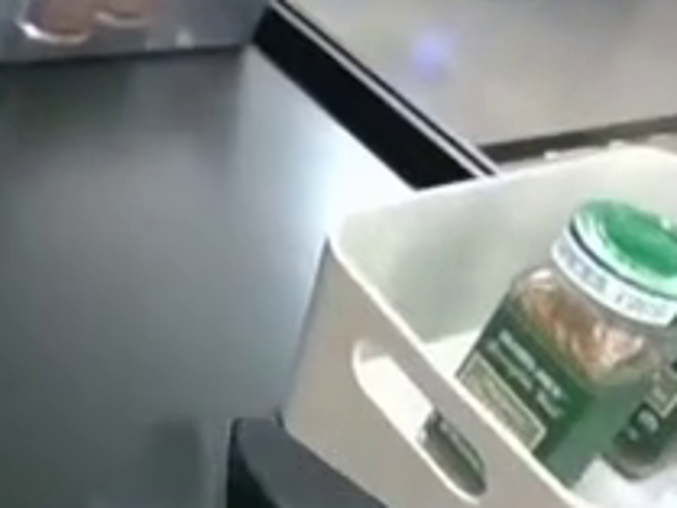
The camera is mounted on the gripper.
Question: So how far away from us is the spot at pixel (451, 224) in this picture in inches? No need to be exact.
Answer: 15

Question: Need depth of the spot at pixel (545, 98) from the camera. Use inches. No need to be exact.
Answer: 108

Question: What's the distance between the spot at pixel (4, 79) and the spot at pixel (140, 503) in inches? No need to be exact.
Answer: 18

Question: Camera-wise, the spot at pixel (4, 79) or the spot at pixel (140, 503), which is closer?
Answer: spot at pixel (140, 503)

Question: Is the separation between the spot at pixel (607, 143) and the camera under 50 inches?
Answer: No.

Question: closer one? the spot at pixel (296, 121) / the spot at pixel (124, 263)
Answer: spot at pixel (124, 263)

